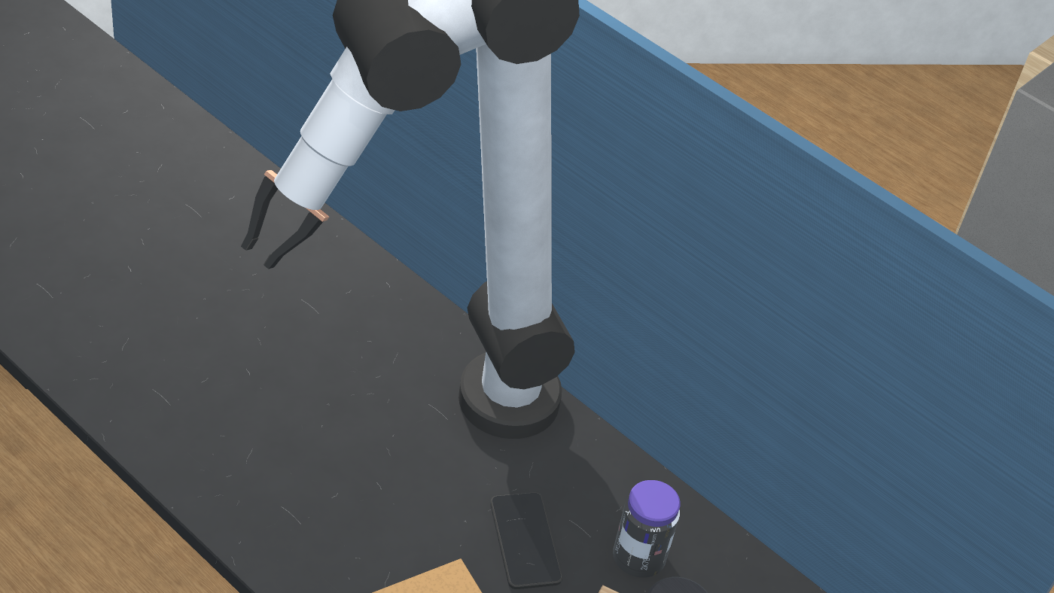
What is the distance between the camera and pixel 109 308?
7.420 ft

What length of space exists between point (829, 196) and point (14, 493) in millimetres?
1873

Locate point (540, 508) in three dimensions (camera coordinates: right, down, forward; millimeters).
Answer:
(17, 273, 2092)

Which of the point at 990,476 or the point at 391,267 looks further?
the point at 391,267

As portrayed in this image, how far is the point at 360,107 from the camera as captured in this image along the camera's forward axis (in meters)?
1.739

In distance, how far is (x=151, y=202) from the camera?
95.34 inches

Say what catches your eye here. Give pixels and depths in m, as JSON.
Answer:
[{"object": "jar", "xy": [647, 528], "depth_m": 1.969}]

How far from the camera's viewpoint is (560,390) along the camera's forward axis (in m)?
2.206

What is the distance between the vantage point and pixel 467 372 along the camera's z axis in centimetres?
220.7

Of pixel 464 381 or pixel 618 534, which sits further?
pixel 464 381

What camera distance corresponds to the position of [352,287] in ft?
7.690

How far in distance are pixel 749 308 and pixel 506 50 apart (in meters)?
0.652

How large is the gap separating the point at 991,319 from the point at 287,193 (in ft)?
2.722

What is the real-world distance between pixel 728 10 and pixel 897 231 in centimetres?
245.9

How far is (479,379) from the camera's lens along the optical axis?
2200 millimetres

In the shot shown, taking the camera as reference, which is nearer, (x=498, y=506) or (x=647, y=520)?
(x=647, y=520)

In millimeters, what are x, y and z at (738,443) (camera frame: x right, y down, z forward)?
(306, 212, 2340)

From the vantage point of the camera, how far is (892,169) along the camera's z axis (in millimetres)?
4188
